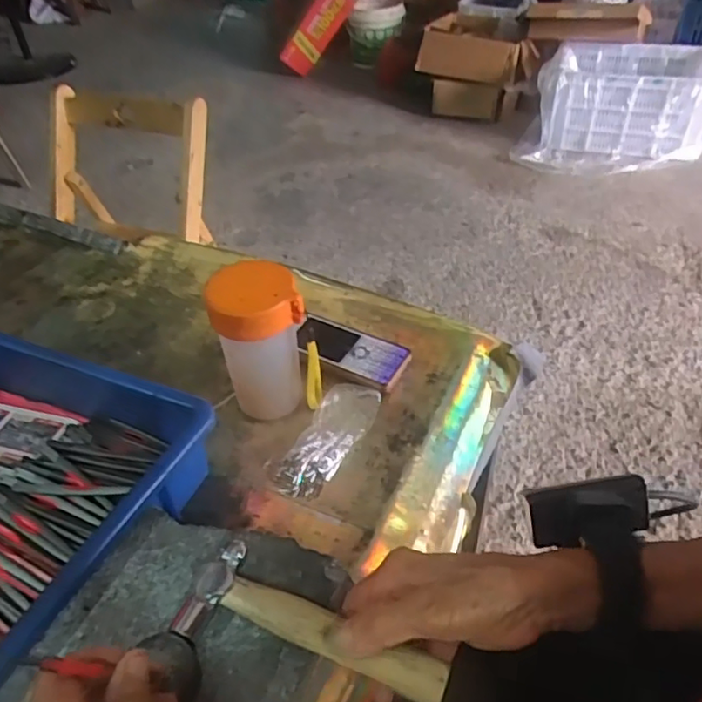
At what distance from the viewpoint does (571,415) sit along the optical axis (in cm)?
120.7

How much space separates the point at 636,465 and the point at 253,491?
2.999 ft

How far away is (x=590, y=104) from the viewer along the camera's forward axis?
1880 mm

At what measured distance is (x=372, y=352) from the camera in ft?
1.863

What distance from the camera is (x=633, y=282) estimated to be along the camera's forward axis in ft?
4.915

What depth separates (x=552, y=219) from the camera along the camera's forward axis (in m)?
1.732

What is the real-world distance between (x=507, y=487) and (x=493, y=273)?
644 millimetres

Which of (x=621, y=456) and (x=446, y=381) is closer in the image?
(x=446, y=381)

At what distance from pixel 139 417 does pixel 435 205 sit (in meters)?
1.479

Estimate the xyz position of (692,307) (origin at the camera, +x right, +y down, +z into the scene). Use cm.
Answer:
(81.0, -10.2, 142.2)

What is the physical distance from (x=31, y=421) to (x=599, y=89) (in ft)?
6.191

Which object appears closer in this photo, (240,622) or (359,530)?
(240,622)

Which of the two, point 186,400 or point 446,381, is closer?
point 186,400

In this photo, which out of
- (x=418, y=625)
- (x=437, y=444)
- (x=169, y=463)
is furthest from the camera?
(x=437, y=444)

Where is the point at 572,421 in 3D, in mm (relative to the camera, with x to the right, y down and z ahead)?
(442, 140, 1198)

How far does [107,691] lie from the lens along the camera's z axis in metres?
0.263

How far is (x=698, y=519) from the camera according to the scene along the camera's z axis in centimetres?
103.8

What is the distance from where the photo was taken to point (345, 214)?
1.779 metres

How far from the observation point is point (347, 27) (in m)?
2.477

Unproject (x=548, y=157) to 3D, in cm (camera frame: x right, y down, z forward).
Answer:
(64.3, -63.2, 195.6)

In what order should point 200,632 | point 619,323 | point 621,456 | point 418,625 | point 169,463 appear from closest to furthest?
point 418,625 < point 200,632 < point 169,463 < point 621,456 < point 619,323

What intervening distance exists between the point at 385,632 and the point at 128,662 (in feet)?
0.404
